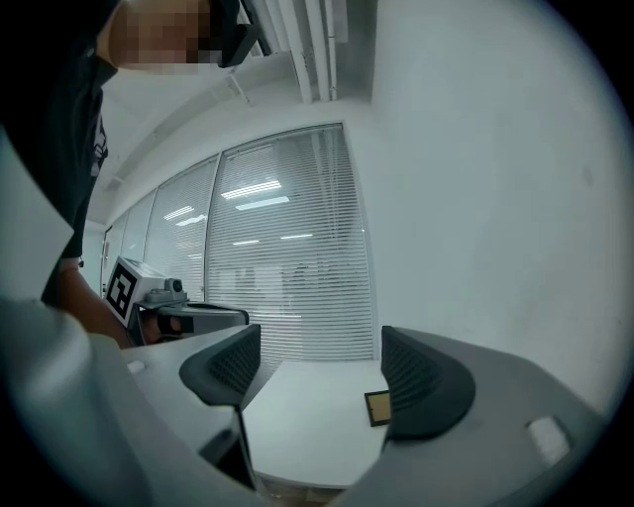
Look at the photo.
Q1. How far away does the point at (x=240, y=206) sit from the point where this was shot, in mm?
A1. 994 mm

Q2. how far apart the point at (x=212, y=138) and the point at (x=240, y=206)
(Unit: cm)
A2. 114.3 cm

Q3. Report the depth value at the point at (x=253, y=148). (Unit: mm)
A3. 1100 mm

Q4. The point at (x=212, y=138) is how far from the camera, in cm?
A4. 122.2 cm

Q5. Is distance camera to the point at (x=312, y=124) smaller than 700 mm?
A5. No

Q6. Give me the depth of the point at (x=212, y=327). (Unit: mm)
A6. 137 mm

